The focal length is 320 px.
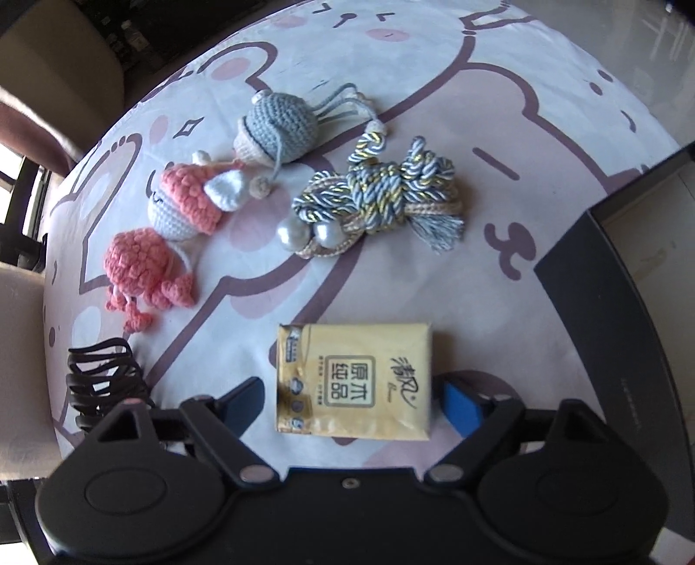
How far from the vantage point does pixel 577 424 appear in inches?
2.71

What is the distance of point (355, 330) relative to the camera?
14.2cm

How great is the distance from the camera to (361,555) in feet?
0.123

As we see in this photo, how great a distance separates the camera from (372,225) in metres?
0.159

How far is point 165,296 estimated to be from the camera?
0.619 ft

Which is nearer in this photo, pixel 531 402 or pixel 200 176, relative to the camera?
pixel 531 402

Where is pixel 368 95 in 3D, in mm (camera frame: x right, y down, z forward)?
(11, -158, 212)

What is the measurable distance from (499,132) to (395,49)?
0.450ft

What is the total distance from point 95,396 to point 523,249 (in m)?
0.272

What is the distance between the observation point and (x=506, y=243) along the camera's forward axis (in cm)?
16.3

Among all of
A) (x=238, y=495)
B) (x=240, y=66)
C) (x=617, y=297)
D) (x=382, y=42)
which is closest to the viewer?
(x=238, y=495)

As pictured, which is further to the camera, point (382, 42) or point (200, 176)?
point (382, 42)

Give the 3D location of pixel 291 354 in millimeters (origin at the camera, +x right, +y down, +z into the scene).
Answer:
(-28, 25, 145)

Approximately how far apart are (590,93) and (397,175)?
0.220m

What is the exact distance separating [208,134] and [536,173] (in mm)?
265

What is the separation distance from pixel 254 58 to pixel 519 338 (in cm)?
35.9

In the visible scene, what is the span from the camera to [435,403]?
152 millimetres

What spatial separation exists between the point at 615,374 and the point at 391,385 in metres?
0.108

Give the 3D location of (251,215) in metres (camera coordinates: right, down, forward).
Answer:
(-0.068, -0.056, 0.201)

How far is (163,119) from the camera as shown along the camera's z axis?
0.267 meters

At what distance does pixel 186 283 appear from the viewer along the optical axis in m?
0.190

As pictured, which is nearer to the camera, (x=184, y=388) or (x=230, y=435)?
(x=230, y=435)

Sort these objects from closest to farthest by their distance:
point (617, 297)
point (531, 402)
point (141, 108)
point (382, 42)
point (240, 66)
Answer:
point (617, 297), point (531, 402), point (382, 42), point (240, 66), point (141, 108)
